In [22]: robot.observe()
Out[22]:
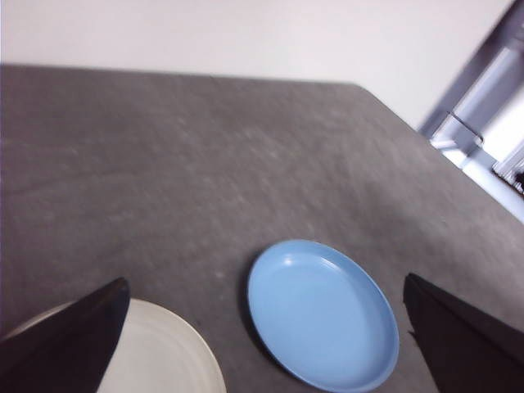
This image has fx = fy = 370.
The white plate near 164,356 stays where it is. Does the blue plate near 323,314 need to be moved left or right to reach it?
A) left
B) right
A
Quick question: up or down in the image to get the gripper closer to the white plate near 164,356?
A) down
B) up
A
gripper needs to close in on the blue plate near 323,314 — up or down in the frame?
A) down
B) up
A
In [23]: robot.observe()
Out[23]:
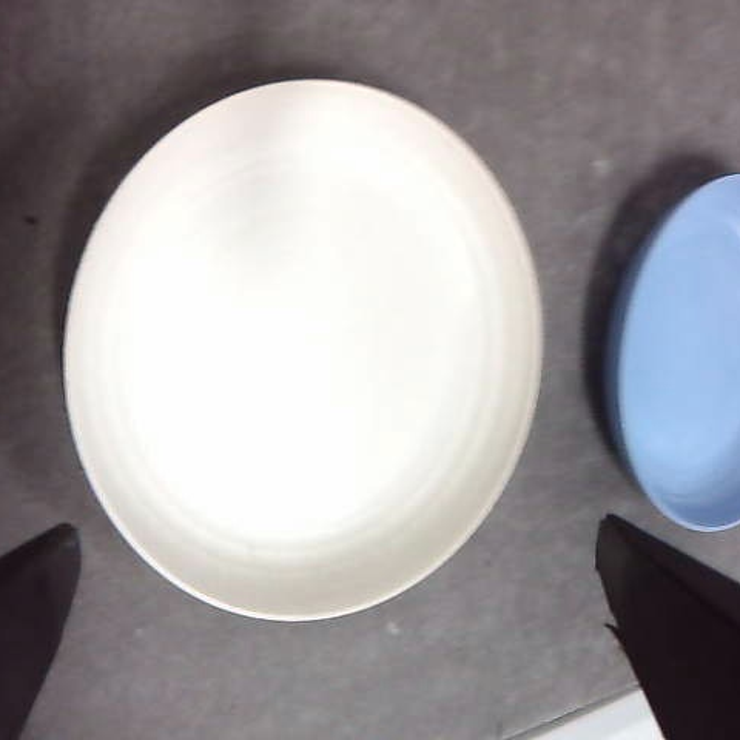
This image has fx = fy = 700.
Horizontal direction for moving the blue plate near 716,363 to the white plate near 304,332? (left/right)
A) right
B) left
B
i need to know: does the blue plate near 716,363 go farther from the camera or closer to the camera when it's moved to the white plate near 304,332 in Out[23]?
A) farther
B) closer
B
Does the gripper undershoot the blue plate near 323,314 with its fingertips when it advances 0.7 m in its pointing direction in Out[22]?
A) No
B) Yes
A
